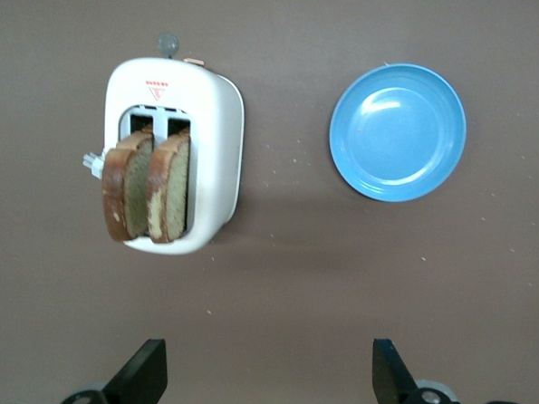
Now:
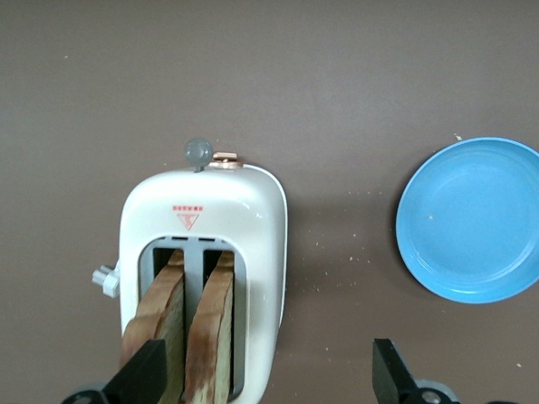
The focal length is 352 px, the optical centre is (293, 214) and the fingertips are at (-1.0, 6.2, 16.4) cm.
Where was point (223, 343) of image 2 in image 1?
[177, 175]
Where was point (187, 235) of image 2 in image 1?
[156, 105]
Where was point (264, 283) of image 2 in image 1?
[212, 145]
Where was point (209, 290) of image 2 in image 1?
[169, 141]
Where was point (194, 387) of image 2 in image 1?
[151, 191]
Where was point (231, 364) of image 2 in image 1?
[185, 210]
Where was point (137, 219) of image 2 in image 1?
[118, 90]
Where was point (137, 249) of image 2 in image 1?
[118, 114]
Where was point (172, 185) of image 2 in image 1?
[145, 65]
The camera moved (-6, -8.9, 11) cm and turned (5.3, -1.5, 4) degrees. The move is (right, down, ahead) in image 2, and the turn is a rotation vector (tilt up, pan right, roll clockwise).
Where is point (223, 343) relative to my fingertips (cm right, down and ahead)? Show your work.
Match in image 1: (177, 175)
Lens distortion: small
Without the rotation = (177, 175) rotated by (-5.3, 1.5, -4) degrees = (186, 216)
Disparity in y = 216 - 343 = -127 px
Pixels from centre = 216 - 214 = 2 px
Depth = (focal length × move down - pixels from centre × move ahead) / disparity = (352 × (-8.9) - 2 × 11) / (-127) = (-3132.8 - 22) / (-127) = -3154.8 / (-127) = 24.8 cm
Right of the camera = (x - centre x) × depth / focal length = (223 - 293) × 24.8 / 352 = -4.9 cm
Down from the camera = (y - centre y) × depth / focal length = (343 - 214) × 24.8 / 352 = 9.1 cm
From the fingertips = (right, down, depth) - fingertips = (-4.9, 9.1, 24.8) - (-1.0, 6.2, 16.4) = (-3.9, 2.9, 8.4) cm
Would the fingertips close on that exact spot? no
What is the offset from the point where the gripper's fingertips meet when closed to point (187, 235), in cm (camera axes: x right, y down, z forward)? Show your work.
Match in image 1: (156, 105)
Lens distortion: small
Without the rotation = (156, 105) rotated by (-5.3, 1.5, -4) degrees = (164, 150)
Disparity in y = 150 - 235 = -85 px
Pixels from centre = 150 - 214 = -64 px
Depth = (focal length × move down - pixels from centre × move ahead) / disparity = (352 × (-8.9) - (-64) × 11) / (-85) = (-3132.8 - (-704)) / (-85) = -2428.8 / (-85) = 28.6 cm
Right of the camera = (x - centre x) × depth / focal length = (187 - 293) × 28.6 / 352 = -8.6 cm
Down from the camera = (y - centre y) × depth / focal length = (235 - 214) × 28.6 / 352 = 1.7 cm
From the fingertips = (right, down, depth) - fingertips = (-8.6, 1.7, 28.6) - (-1.0, 6.2, 16.4) = (-7.6, -4.5, 12.2) cm
Would the fingertips close on that exact spot? no
